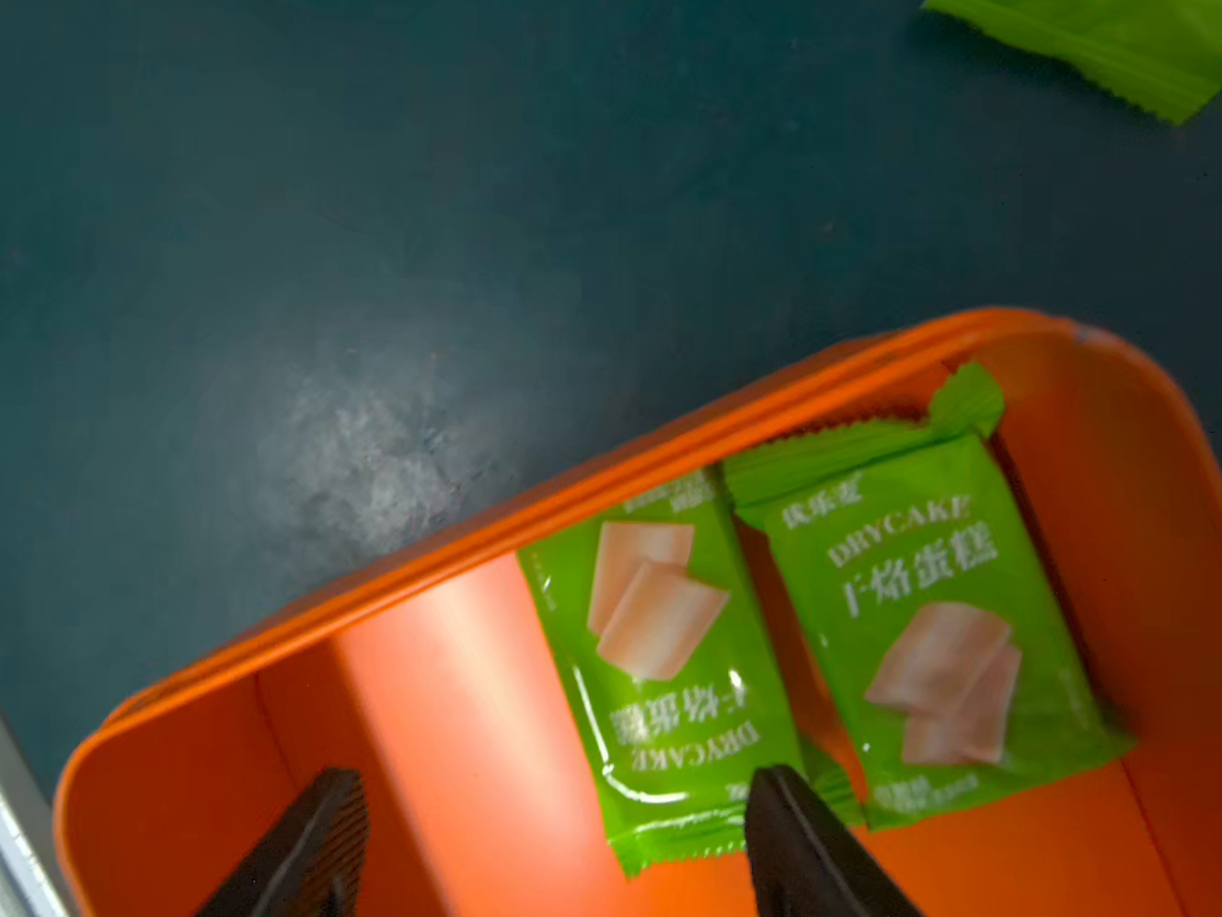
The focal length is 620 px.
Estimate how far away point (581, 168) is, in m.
0.144
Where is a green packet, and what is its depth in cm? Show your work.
Location: (881, 507)
Edge pixels: (859, 424), (995, 798)
Span in the image = √((995 - 859)² + (798 - 424)²) = 398 px
Real span ≈ 7.3 cm
Distance = focal length × real span / span in the image = 620 × 7.3 / 398 = 11.4 cm
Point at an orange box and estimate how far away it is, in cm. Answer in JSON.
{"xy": [1175, 887], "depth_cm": 13.1}
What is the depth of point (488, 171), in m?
0.148
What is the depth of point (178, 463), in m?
0.168
